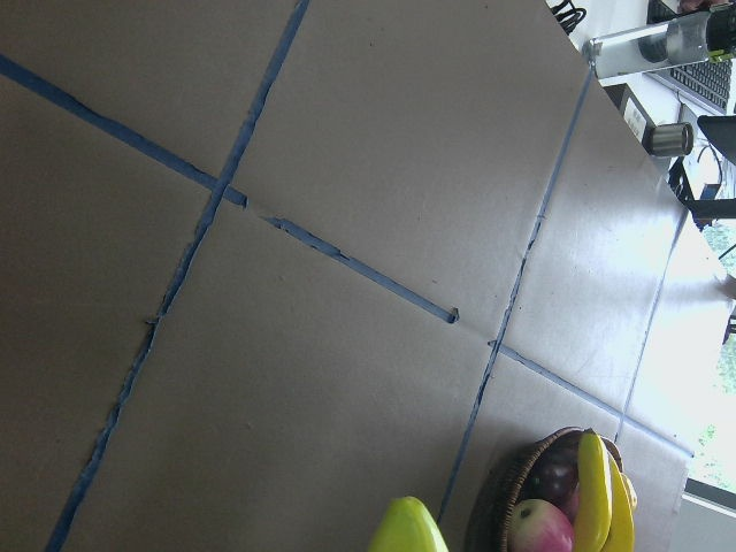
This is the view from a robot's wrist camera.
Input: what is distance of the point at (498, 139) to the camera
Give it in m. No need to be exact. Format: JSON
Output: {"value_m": 0.61}
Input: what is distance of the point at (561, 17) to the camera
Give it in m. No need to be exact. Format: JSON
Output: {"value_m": 0.73}
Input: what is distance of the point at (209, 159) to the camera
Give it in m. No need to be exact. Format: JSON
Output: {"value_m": 0.40}
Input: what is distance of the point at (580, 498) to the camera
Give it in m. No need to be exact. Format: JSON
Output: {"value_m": 0.66}
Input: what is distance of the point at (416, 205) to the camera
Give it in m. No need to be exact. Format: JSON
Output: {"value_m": 0.54}
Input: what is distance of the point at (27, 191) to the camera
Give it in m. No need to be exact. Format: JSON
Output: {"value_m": 0.32}
